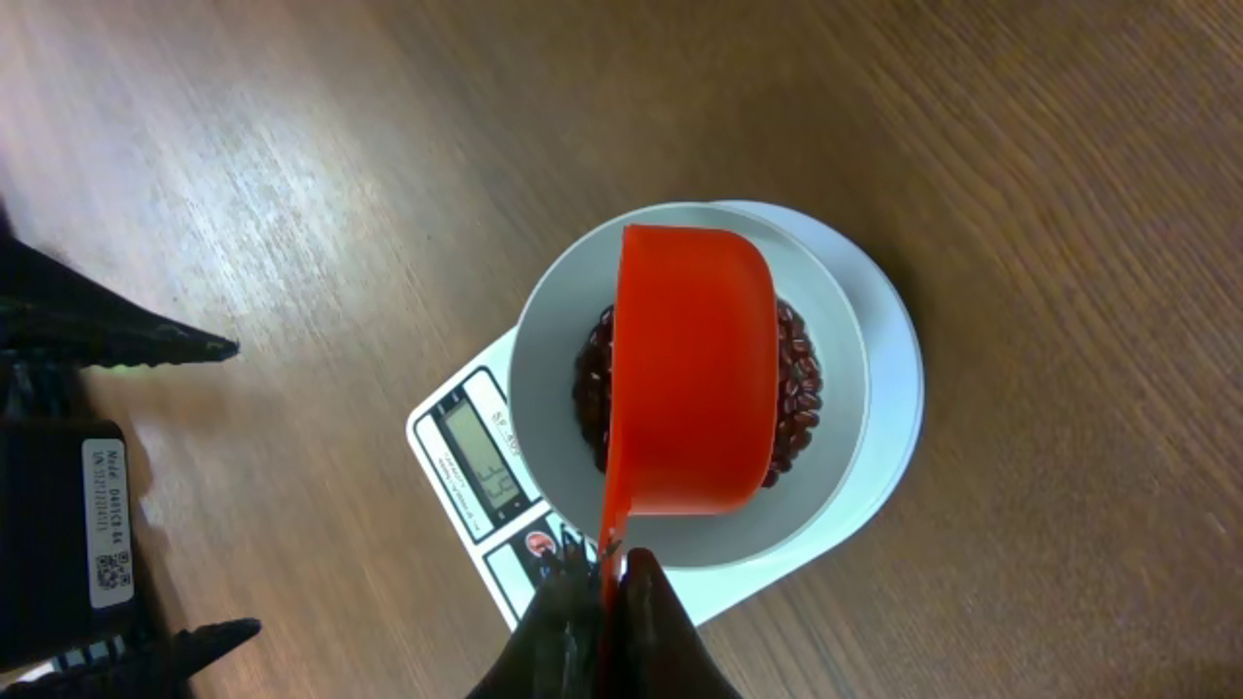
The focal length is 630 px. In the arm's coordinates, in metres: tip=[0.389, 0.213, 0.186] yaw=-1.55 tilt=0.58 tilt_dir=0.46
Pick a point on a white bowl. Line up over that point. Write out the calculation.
White bowl: at (692, 542)
Where the gripper would land: (736, 466)
Gap right in the image ≈ -0.009 m
Gap up in the image ≈ -0.021 m
Image right, in the arm's axes = (cos(yaw), sin(yaw)) = (cos(-1.55), sin(-1.55)) = (0.021, -1.000)
Image up, in the arm's axes = (-sin(yaw), cos(yaw)) = (1.000, 0.021)
Move = gap right × image right + gap up × image up = -0.009 × (0.021, -1.000) + (-0.021) × (1.000, 0.021) = (-0.021, 0.009) m
New position = tip + move = (0.389, 0.213) + (-0.021, 0.009) = (0.368, 0.222) m
Distance to move = √((-0.021)² + 0.009²) = 0.023 m
Already lined up (within 0.02 m)? 0.023 ≥ 0.02, so no
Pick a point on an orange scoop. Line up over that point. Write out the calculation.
Orange scoop: at (692, 424)
Where the gripper would land: (736, 466)
Gap right in the image ≈ 0.010 m, ignoring height (the point only appears left of the landing spot because of the viewpoint)
Gap up in the image ≈ 0.024 m
Image right, in the arm's axes = (cos(yaw), sin(yaw)) = (cos(-1.55), sin(-1.55)) = (0.021, -1.000)
Image up, in the arm's axes = (-sin(yaw), cos(yaw)) = (1.000, 0.021)
Move = gap right × image right + gap up × image up = 0.010 × (0.021, -1.000) + 0.024 × (1.000, 0.021) = (0.024, -0.009) m
New position = tip + move = (0.389, 0.213) + (0.024, -0.009) = (0.413, 0.204) m
Distance to move = √(0.024² + (-0.009)²) = 0.026 m
Already lined up (within 0.02 m)? 0.026 ≥ 0.02, so no
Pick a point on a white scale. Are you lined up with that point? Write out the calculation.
White scale: at (459, 430)
Where the gripper would land: (736, 466)
Gap right in the image ≈ -0.131 m
Gap up in the image ≈ 0.015 m
Image right, in the arm's axes = (cos(yaw), sin(yaw)) = (cos(-1.55), sin(-1.55)) = (0.021, -1.000)
Image up, in the arm's axes = (-sin(yaw), cos(yaw)) = (1.000, 0.021)
Move = gap right × image right + gap up × image up = -0.131 × (0.021, -1.000) + 0.015 × (1.000, 0.021) = (0.012, 0.131) m
New position = tip + move = (0.389, 0.213) + (0.012, 0.131) = (0.401, 0.344) m
Distance to move = √(0.012² + 0.131²) = 0.132 m
Lined up (within 0.02 m)? 0.132 ≥ 0.02, so no
